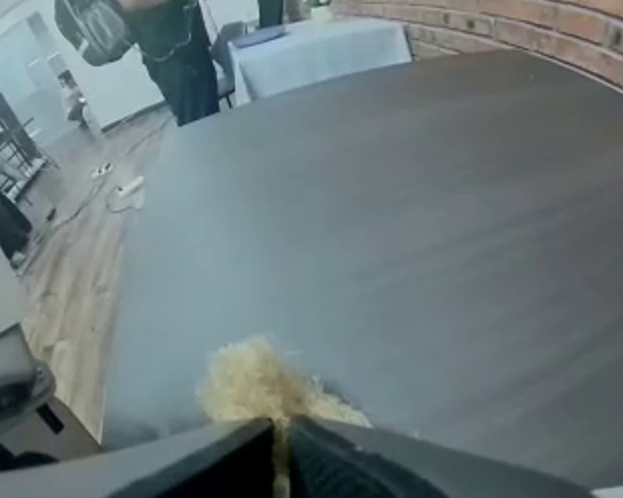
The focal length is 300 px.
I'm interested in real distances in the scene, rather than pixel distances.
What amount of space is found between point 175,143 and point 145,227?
0.740 ft

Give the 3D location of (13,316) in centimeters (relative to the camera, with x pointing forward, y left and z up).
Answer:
(8.0, 10.9, -2.3)

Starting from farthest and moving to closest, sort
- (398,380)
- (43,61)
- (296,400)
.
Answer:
(43,61) > (398,380) > (296,400)

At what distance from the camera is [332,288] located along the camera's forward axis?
206mm

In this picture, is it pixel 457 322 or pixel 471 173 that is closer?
pixel 457 322

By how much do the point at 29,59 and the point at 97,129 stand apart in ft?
4.755

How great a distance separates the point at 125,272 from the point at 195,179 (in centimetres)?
15.0

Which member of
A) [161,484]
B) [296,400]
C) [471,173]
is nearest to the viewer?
[161,484]

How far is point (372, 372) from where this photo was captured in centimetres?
16.1

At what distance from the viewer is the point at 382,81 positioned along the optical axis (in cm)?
49.0

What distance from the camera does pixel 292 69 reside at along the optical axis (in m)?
0.944

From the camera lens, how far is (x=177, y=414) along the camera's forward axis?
155mm

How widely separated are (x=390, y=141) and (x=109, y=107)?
4.606 metres

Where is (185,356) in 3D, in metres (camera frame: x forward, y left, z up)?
(0.184, 0.083, -0.072)

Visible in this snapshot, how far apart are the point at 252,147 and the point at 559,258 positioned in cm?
35.0

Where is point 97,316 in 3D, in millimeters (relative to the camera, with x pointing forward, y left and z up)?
(1322, 1104, -340)

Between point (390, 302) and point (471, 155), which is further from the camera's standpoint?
point (471, 155)

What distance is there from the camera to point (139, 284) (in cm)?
24.1

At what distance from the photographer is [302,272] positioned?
0.221 m

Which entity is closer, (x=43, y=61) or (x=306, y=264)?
(x=306, y=264)

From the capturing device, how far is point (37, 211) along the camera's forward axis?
2428 millimetres

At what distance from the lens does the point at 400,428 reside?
13.8 centimetres

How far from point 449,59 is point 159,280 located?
2.135 feet
